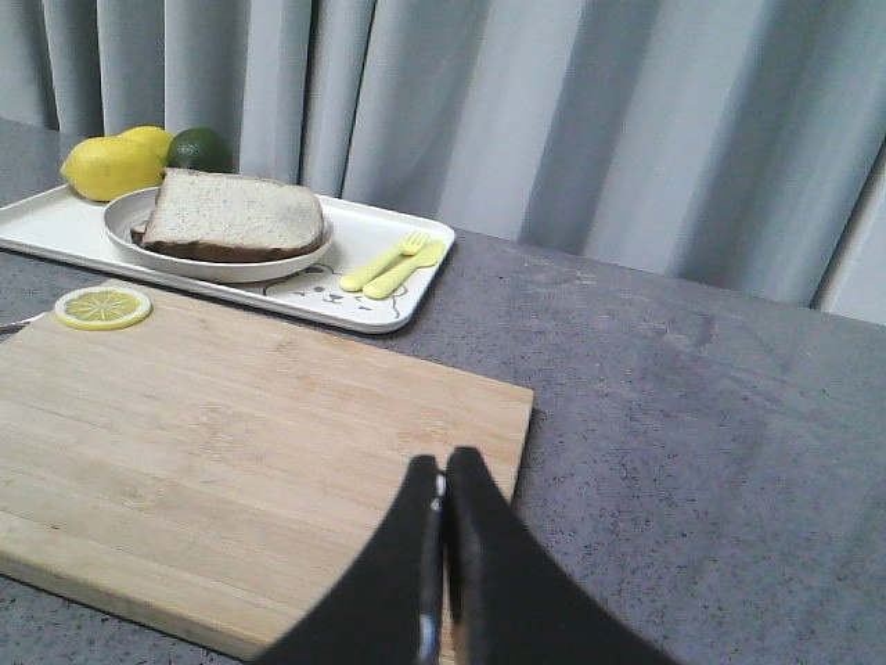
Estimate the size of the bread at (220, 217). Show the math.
Real span: about 13.4 cm
Edge pixels: (154, 210), (321, 229)
Apparent span = sqrt((321 - 154)^2 + (229 - 210)^2) = 168 px
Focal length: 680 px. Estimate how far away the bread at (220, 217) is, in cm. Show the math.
Depth = focal length * real span / apparent span = 680 * 13.4 / 168 = 54.2 cm
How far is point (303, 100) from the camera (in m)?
0.795
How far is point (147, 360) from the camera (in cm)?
42.7
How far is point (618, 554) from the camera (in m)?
0.367
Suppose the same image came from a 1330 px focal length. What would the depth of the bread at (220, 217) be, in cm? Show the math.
Depth = focal length * real span / apparent span = 1330 * 13.4 / 168 = 106.1 cm
